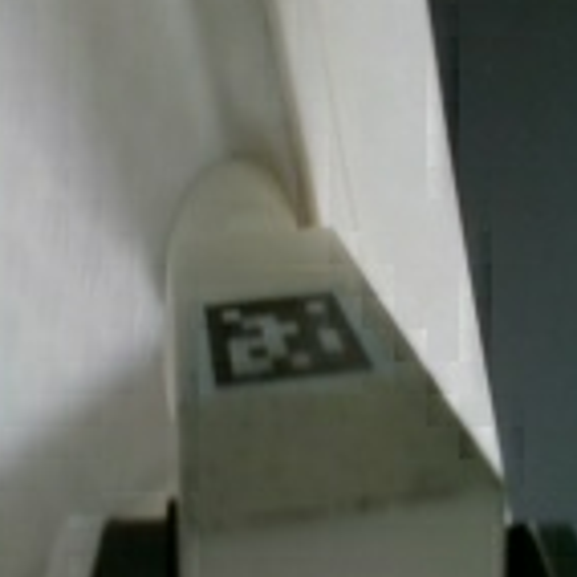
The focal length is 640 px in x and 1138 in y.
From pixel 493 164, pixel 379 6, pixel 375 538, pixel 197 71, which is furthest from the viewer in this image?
pixel 493 164

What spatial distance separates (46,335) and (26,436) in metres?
0.015

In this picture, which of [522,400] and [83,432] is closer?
[83,432]

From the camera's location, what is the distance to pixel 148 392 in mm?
153

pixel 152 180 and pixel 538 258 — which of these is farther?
pixel 538 258

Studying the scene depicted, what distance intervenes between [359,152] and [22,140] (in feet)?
0.241

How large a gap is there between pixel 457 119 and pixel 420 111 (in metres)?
0.038

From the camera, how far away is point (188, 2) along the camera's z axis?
138 millimetres

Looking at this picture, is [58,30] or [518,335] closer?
[58,30]

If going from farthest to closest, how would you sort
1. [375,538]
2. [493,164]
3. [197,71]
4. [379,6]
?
[493,164]
[197,71]
[379,6]
[375,538]

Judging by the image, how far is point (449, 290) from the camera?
132 millimetres

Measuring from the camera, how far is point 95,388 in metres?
0.151

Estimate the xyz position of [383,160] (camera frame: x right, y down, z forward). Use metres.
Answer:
(0.018, -0.014, 0.124)

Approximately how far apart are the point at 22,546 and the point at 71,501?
0.013 metres

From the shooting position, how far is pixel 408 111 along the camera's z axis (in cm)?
12.3

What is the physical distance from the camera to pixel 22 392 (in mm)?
149

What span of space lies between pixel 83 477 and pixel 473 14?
11.2 cm

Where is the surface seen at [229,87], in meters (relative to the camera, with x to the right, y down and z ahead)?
(-0.013, -0.025, 0.143)

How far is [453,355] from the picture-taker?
135mm

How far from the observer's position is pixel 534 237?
16.7 centimetres

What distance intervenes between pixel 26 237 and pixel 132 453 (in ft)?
0.124

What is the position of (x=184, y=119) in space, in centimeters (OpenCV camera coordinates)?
(-2.3, -2.1, 14.3)

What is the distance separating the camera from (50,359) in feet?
0.486
